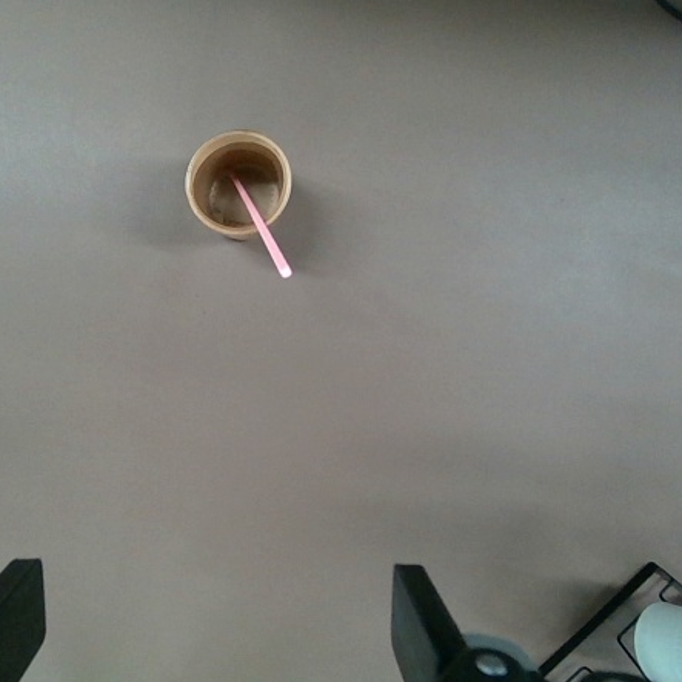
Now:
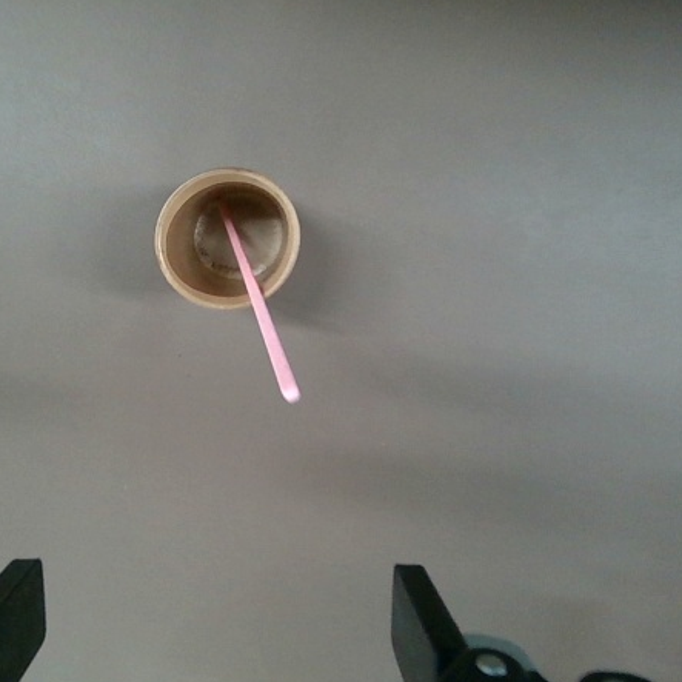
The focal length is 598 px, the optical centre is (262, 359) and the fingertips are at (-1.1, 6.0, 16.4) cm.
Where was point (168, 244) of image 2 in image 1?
[195, 188]
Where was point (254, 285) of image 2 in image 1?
[259, 218]
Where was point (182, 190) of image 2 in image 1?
[206, 146]
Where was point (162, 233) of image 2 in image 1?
[190, 177]
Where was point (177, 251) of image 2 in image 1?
[199, 198]
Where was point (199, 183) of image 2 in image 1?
[219, 142]
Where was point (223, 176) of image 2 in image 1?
[237, 136]
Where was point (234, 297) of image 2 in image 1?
[243, 228]
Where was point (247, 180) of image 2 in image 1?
[254, 140]
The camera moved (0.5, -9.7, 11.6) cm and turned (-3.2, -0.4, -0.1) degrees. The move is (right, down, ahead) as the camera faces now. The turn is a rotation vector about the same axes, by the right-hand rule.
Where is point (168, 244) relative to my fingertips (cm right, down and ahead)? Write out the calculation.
Match in image 1: (195, 188)
Lens distortion: small
With the camera's turn undone = (195, 188) rotated by (3.2, 0.4, 0.1) degrees = (198, 151)
Shift in y = 151 - 244 = -93 px
Pixels from centre = 151 - 359 = -208 px
Depth = (focal length * move down - pixels from centre * move ahead) / shift = (598 * (-9.7) - (-208) * 11.6) / (-93) = (-5800.6 - (-2412.8)) / (-93) = -3387.8 / (-93) = 36.4 cm
Right of the camera = (x - centre x) * depth / focal length = (168 - 262) * 36.4 / 598 = -5.7 cm
Down from the camera = (y - centre y) * depth / focal length = (244 - 359) * 36.4 / 598 = -7.0 cm
Offset = (right, down, depth) - fingertips = (-5.7, -7.0, 36.4) - (-1.1, 6.0, 16.4) = (-4.6, -13.0, 20.0) cm
Between the fingers? no
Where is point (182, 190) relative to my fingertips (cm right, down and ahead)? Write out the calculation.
Match in image 1: (206, 146)
Lens distortion: small
With the camera's turn undone = (206, 146) rotated by (3.2, 0.4, 0.1) degrees = (209, 108)
Shift in y = 108 - 190 = -82 px
Pixels from centre = 108 - 359 = -251 px
Depth = (focal length * move down - pixels from centre * move ahead) / shift = (598 * (-9.7) - (-251) * 11.6) / (-82) = (-5800.6 - (-2911.6)) / (-82) = -2889 / (-82) = 35.2 cm
Right of the camera = (x - centre x) * depth / focal length = (182 - 262) * 35.2 / 598 = -4.7 cm
Down from the camera = (y - centre y) * depth / focal length = (190 - 359) * 35.2 / 598 = -9.9 cm
Offset = (right, down, depth) - fingertips = (-4.7, -9.9, 35.2) - (-1.1, 6.0, 16.4) = (-3.6, -15.9, 18.8) cm
Between the fingers? no
